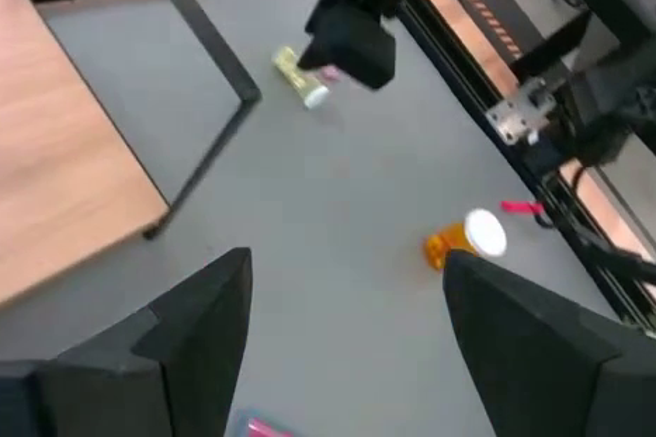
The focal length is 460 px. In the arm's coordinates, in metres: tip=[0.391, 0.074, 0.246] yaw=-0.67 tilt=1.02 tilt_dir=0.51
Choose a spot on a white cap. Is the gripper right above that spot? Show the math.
White cap: at (483, 231)
Where the gripper would land: (123, 391)
Offset right in the image ≈ 0.264 m
Offset up in the image ≈ 0.142 m
Image right, in the arm's axes = (cos(yaw), sin(yaw)) = (cos(-0.67), sin(-0.67)) = (0.784, -0.621)
Image up, in the arm's axes = (-sin(yaw), cos(yaw)) = (0.621, 0.784)
Move = offset right × image right + offset up × image up = 0.264 × (0.784, -0.621) + 0.142 × (0.621, 0.784) = (0.295, -0.053) m
Goal = tip + move = (0.391, 0.074) + (0.295, -0.053) = (0.686, 0.021) m
Length of the move = √(0.295² + (-0.053)²) = 0.300 m
Lined up (within 0.02 m)? 0.300 ≥ 0.02, so no
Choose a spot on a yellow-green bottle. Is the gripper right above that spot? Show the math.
Yellow-green bottle: at (309, 86)
Where the gripper would land: (123, 391)
Offset right in the image ≈ 0.113 m
Offset up in the image ≈ 0.286 m
Image right, in the arm's axes = (cos(yaw), sin(yaw)) = (cos(-0.67), sin(-0.67)) = (0.784, -0.621)
Image up, in the arm's axes = (-sin(yaw), cos(yaw)) = (0.621, 0.784)
Move = offset right × image right + offset up × image up = 0.113 × (0.784, -0.621) + 0.286 × (0.621, 0.784) = (0.266, 0.154) m
Goal = tip + move = (0.391, 0.074) + (0.266, 0.154) = (0.657, 0.228) m
Length of the move = √(0.266² + 0.154²) = 0.307 m
Lined up (within 0.02 m)? 0.307 ≥ 0.02, so no
